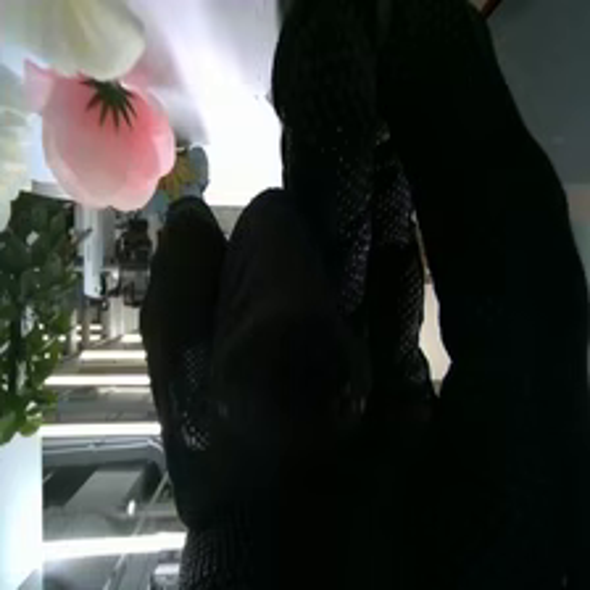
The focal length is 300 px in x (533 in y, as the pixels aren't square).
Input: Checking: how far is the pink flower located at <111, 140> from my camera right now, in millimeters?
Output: 111
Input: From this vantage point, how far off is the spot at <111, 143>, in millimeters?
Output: 111
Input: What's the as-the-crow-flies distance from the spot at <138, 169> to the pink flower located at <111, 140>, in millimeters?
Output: 10
